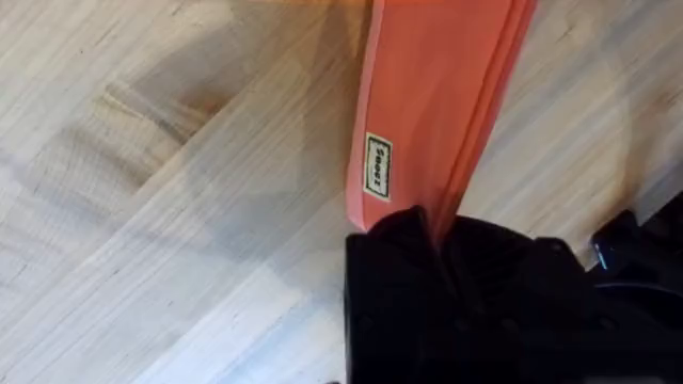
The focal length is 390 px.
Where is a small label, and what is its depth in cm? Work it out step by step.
Position in the image: (378, 147)
Endpoints: (376, 197), (379, 137)
Apparent size = √((379 − 376)² + (197 − 137)²) = 60 px
Physical size ≈ 3.3 cm
Distance = focal length × physical size ÷ apparent size = 390 × 3.3 ÷ 60 = 21.4 cm
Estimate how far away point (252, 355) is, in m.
0.298
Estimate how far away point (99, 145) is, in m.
0.204
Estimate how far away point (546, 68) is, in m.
0.274
